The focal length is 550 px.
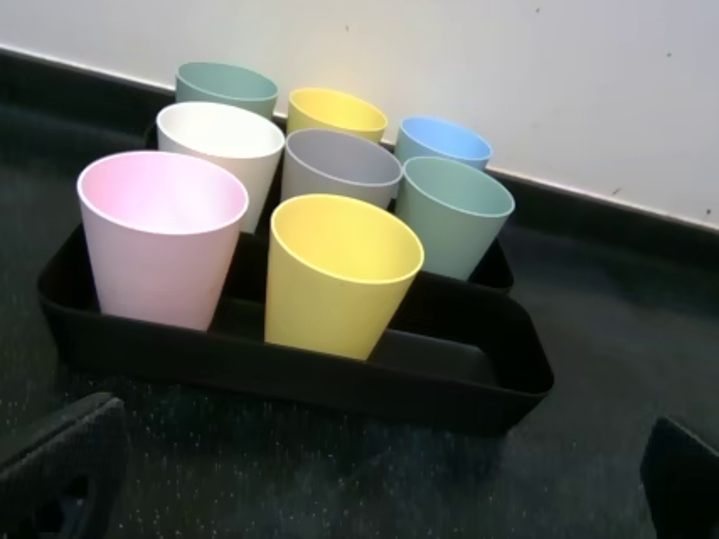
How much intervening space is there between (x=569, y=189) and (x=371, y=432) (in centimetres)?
43.9

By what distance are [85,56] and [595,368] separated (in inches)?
21.99

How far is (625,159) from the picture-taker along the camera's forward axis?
2.018 feet

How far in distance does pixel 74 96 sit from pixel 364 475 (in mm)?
466

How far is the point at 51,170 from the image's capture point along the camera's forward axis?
0.447m

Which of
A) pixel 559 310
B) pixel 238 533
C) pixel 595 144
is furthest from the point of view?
pixel 595 144

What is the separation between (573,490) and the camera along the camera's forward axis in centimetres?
31.7

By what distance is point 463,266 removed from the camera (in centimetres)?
39.2

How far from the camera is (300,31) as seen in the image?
538 mm

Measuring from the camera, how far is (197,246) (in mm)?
254

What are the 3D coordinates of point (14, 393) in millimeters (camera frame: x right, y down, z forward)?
(-172, 62, 270)

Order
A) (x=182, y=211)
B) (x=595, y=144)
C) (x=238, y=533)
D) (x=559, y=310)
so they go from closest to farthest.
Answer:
1. (x=238, y=533)
2. (x=182, y=211)
3. (x=559, y=310)
4. (x=595, y=144)

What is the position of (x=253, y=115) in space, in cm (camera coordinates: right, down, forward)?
(-7.5, -10.9, 38.7)

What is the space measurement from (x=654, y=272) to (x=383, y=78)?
0.372 m

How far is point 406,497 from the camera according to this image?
0.927 ft

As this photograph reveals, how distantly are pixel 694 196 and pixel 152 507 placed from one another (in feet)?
2.162

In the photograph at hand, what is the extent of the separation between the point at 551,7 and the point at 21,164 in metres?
0.503

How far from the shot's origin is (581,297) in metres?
0.517

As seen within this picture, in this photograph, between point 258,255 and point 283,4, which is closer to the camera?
point 258,255

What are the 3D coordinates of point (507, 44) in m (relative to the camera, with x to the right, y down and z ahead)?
(0.149, -0.226, 0.547)

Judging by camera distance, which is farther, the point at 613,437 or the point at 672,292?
the point at 672,292

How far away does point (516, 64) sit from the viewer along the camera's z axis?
1.833 feet

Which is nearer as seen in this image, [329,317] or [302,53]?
[329,317]
